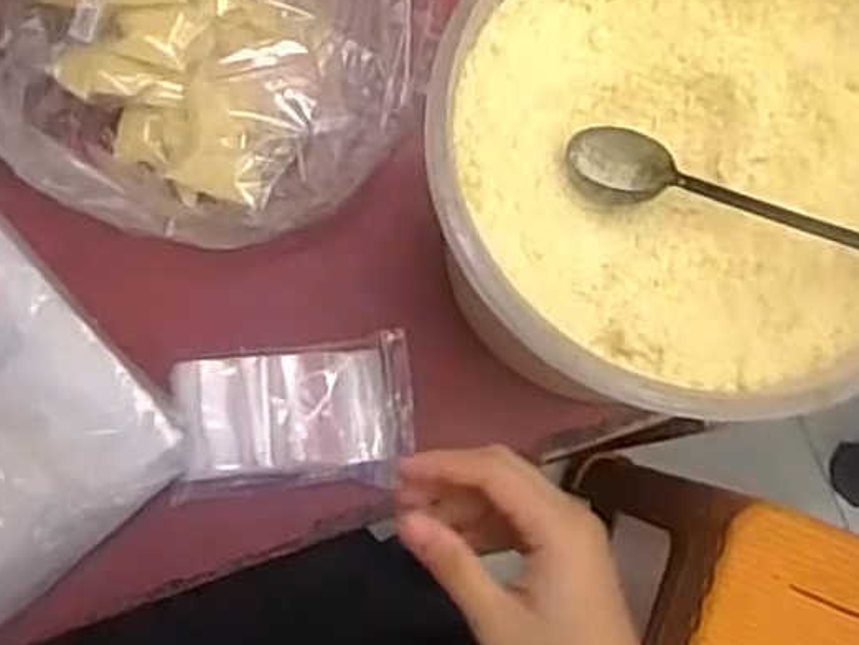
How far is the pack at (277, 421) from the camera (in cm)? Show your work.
Edge pixels: (174, 417), (413, 393)
Real size ~ 15.1 cm
Apparent size = sqrt((413 - 174)**2 + (417 - 393)**2) = 240 px
Focal length ~ 1030 px
Depth = focal length * real size / apparent size = 1030 * 15.1 / 240 = 64.8 cm
